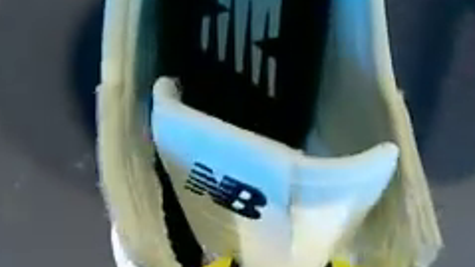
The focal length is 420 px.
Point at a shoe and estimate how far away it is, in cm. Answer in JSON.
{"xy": [251, 118], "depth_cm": 15.4}
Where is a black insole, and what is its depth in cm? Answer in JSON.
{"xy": [243, 8], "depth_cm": 14.4}
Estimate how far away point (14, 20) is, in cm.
16.4
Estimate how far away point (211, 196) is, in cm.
9.4
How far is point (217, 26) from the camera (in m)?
0.146
